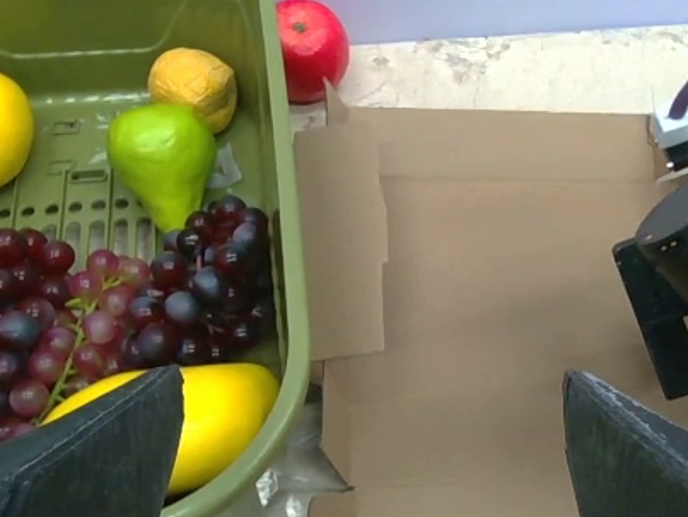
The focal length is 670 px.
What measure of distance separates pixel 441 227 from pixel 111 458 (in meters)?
0.408

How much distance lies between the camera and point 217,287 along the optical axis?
37.1 centimetres

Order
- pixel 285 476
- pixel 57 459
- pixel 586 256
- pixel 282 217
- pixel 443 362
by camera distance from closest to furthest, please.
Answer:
pixel 57 459
pixel 282 217
pixel 285 476
pixel 443 362
pixel 586 256

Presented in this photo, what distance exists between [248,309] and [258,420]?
0.092m

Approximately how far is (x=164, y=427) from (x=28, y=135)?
0.400 metres

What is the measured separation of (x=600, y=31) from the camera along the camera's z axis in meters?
0.628

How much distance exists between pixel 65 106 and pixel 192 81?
121 millimetres

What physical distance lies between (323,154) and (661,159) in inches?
11.45

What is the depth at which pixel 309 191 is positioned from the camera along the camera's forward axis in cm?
43.9

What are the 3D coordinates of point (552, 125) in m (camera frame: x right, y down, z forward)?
(0.179, -0.114, 0.561)

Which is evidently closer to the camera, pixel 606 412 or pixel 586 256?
pixel 606 412

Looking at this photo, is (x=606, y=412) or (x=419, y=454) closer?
(x=606, y=412)

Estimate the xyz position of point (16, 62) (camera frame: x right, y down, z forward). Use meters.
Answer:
(-0.235, -0.141, 0.504)

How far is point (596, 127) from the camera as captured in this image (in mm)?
560

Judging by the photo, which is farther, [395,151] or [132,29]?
[395,151]

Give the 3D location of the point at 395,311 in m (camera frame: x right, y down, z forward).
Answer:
(0.037, 0.037, 0.465)

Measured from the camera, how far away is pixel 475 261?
486 millimetres

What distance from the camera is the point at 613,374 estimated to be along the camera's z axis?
1.440ft

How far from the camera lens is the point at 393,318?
46.1cm

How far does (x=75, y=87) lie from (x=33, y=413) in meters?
0.272

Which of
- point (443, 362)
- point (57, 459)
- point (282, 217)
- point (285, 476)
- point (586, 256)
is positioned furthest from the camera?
point (586, 256)

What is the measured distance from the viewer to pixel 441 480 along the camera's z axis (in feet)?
1.319

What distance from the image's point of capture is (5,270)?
392 millimetres
